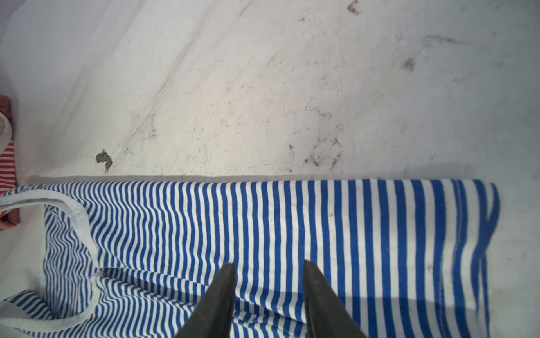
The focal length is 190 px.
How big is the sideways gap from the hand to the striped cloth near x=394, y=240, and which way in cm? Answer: 8.5 to the right
